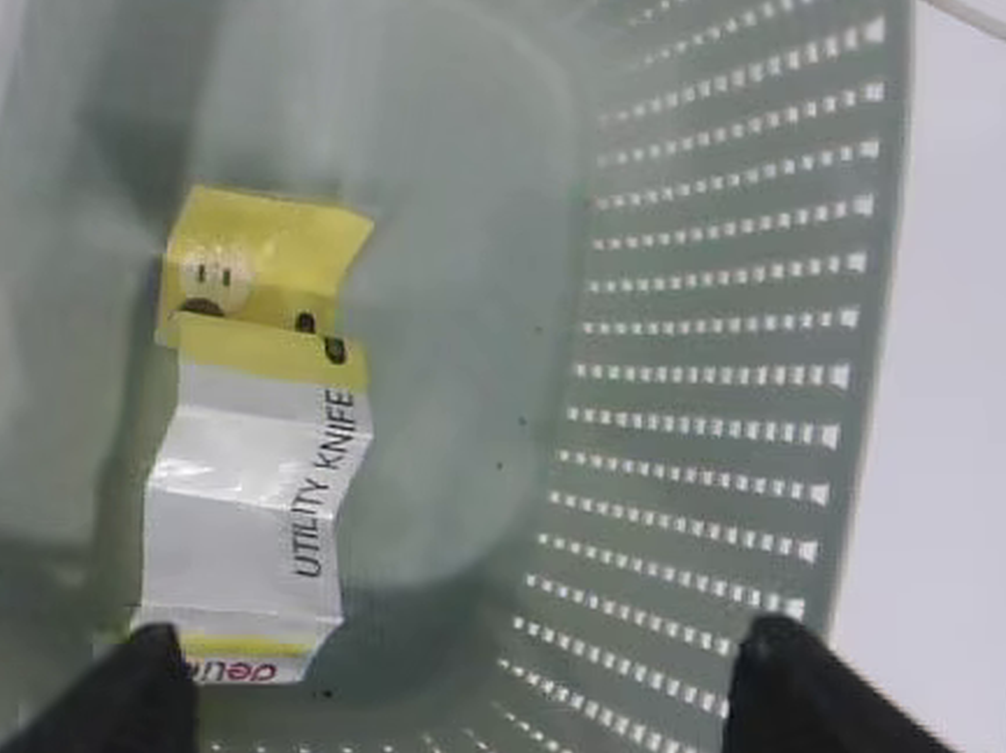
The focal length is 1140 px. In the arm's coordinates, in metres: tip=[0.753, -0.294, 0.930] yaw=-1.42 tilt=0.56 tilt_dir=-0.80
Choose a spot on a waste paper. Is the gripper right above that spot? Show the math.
Waste paper: pixel (261, 482)
Spot straight below the gripper: (187, 492)
Gap right in the image ≈ 0.013 m
Gap up in the image ≈ 0.001 m
Image right, in the arm's axes = (cos(yaw), sin(yaw)) = (cos(-1.42), sin(-1.42)) = (0.150, -0.989)
Image up, in the arm's axes = (-sin(yaw), cos(yaw)) = (0.989, 0.150)
Move = gap right · image right + gap up · image up = 0.013 · (0.150, -0.989) + 0.001 · (0.989, 0.150) = (0.003, -0.013) m
Target = tip + move = (0.753, -0.294) + (0.003, -0.013) = (0.756, -0.307) m
Distance to move = √(0.003² + (-0.013)²) = 0.013 m
Lined up (within 0.02 m)? 0.013 < 0.02, so yes
